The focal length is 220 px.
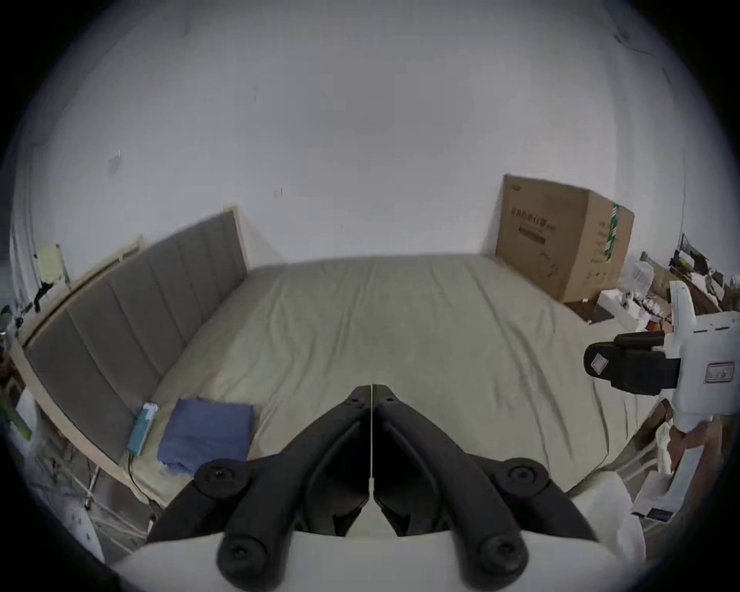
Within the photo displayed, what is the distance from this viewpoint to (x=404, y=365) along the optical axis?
51.8cm

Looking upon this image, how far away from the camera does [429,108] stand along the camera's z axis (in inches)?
31.52

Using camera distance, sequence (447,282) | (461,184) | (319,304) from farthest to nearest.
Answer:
(461,184) > (447,282) > (319,304)

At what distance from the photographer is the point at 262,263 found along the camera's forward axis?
115.8 centimetres

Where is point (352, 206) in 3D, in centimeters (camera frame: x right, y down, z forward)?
(-9.0, -46.2, 105.4)

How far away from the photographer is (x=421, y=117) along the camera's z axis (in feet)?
2.718

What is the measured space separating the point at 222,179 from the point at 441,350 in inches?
51.12

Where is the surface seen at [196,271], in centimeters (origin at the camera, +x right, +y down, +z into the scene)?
(-66.8, -9.6, 66.7)

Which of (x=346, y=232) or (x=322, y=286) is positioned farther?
(x=346, y=232)

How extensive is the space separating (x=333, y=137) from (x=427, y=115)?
48.4 cm

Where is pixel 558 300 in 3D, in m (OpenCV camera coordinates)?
(0.819, 0.015, 0.725)

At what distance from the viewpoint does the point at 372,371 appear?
505mm

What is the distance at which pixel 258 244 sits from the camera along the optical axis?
1.103m

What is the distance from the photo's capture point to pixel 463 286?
0.856 metres

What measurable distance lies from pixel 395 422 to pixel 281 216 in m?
1.178

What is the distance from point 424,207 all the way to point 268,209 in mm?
825

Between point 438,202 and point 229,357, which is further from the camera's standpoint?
point 438,202

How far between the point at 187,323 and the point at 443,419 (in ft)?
2.757

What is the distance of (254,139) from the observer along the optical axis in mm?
817

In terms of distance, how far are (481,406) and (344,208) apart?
102.1cm

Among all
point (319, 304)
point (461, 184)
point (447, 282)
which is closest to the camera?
point (319, 304)

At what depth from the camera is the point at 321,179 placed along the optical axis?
0.971 m

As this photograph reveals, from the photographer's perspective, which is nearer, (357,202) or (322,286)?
(322,286)
